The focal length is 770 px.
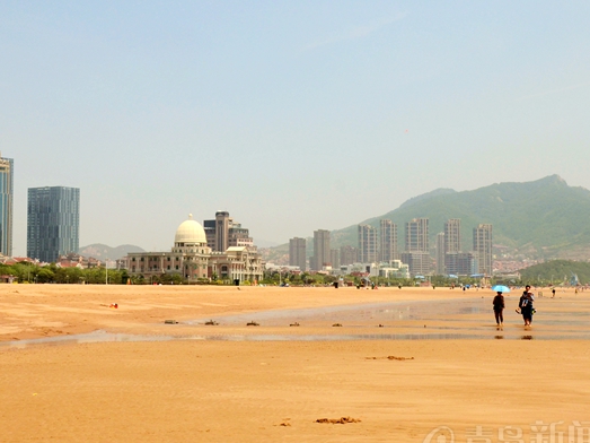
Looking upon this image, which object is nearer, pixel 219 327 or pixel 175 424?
pixel 175 424

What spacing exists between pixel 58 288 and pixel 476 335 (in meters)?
49.9

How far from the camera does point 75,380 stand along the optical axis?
675 inches

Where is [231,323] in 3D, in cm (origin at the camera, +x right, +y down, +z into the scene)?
(-341, 555, 4230)

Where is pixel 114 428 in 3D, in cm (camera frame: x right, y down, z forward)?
(-261, 300, 1139)

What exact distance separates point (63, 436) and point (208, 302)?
203 ft

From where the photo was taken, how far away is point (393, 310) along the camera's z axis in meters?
66.3

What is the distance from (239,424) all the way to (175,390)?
418cm

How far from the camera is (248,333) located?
3354cm

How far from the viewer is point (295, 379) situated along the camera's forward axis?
1717 cm

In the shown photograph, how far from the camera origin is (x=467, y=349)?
24916 millimetres

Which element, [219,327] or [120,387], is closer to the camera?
[120,387]

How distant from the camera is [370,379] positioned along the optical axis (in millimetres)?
16943

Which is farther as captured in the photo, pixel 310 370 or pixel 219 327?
pixel 219 327

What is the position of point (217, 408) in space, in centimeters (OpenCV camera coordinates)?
(-131, 316, 1321)

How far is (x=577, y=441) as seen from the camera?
10025 millimetres

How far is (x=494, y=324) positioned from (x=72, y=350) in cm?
2452

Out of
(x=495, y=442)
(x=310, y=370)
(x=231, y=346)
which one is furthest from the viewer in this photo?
(x=231, y=346)

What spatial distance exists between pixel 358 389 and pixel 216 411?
11.6ft

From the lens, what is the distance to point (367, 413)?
490 inches

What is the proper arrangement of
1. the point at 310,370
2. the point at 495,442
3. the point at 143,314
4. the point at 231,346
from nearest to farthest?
the point at 495,442 → the point at 310,370 → the point at 231,346 → the point at 143,314

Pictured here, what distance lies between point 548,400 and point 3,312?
32.9 metres

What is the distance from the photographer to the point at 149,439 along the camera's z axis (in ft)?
34.8
